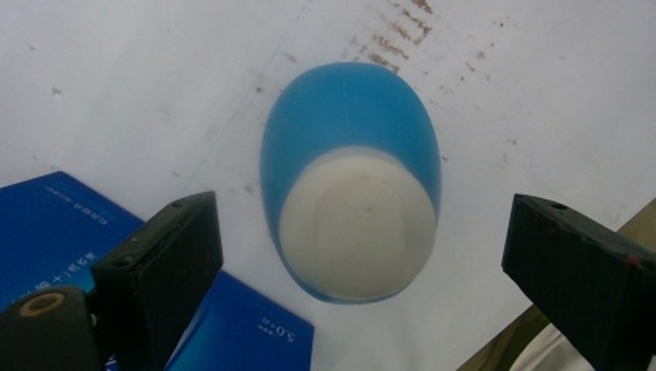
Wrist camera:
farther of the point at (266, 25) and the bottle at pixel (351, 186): The point at (266, 25)
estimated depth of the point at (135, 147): 25.8 cm
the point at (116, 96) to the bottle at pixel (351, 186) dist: 25.8 cm
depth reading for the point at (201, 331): 22.7 cm
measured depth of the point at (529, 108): 24.7 cm
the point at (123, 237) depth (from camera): 24.7 cm
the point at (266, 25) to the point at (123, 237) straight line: 18.6 cm
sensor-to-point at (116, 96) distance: 24.7 cm
